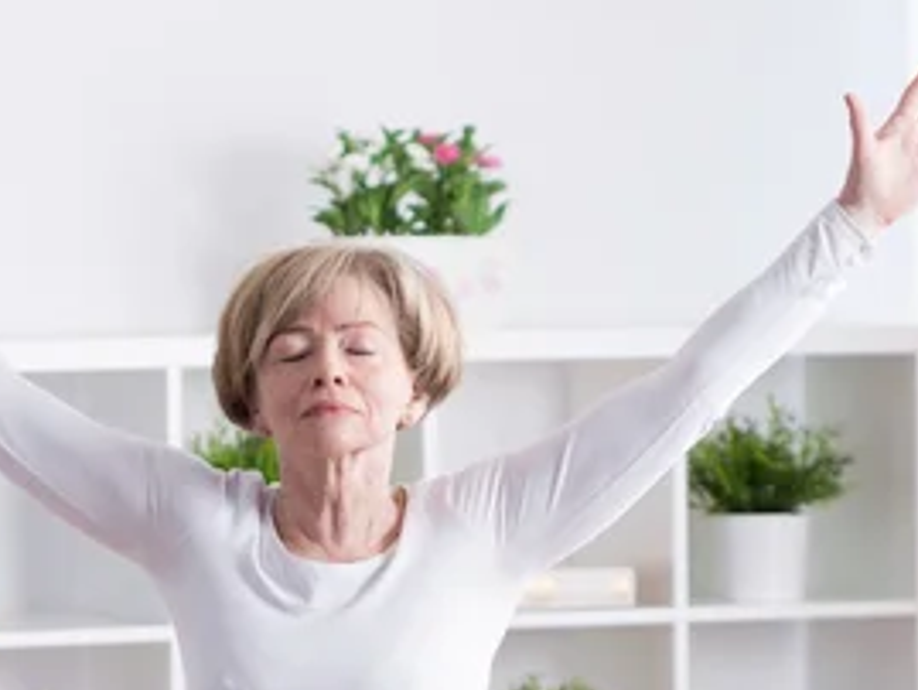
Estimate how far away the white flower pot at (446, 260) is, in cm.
660.3
